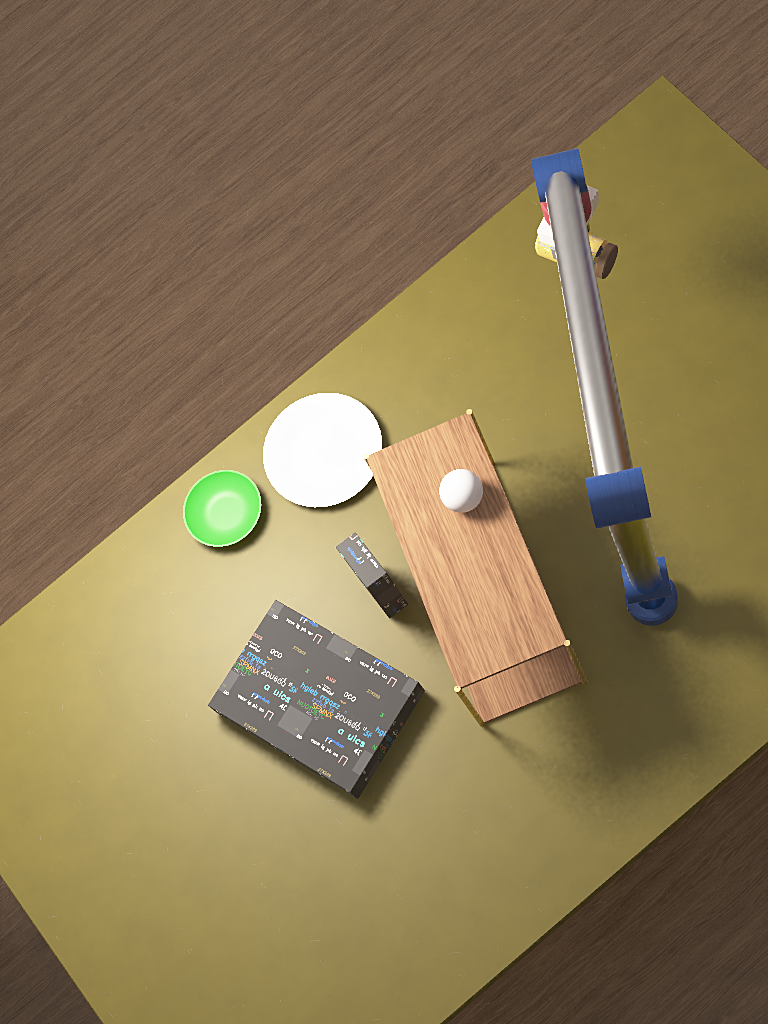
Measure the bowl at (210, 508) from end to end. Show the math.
Physical size ≈ 13.4 cm
Edges: (183, 508), (260, 508)
Size in pixels = 260 - 183 = 77 px
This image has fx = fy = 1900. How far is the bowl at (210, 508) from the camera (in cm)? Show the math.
Depth = focal length * physical size / size in pixels = 1900 * 13.4 / 77 = 330.6 cm
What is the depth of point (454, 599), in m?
2.877
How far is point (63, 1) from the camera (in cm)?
480.2
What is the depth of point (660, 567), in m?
2.916
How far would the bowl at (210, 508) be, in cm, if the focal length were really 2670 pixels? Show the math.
Depth = focal length * physical size / size in pixels = 2670 * 13.4 / 77 = 464.6 cm
